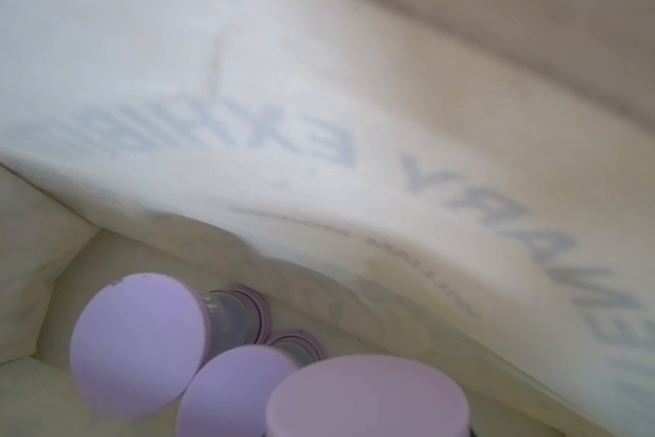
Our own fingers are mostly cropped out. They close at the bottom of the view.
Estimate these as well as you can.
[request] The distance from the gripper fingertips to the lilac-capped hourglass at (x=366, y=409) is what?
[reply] 3.3 centimetres
